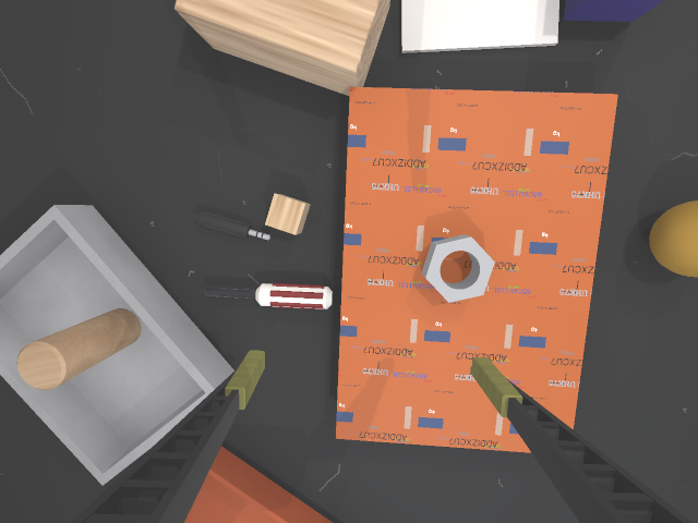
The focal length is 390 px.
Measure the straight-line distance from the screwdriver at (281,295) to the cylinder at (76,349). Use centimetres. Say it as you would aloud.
eleven centimetres
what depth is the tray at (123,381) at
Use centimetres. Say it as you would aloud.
twenty-seven centimetres
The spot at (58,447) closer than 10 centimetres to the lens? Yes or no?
no
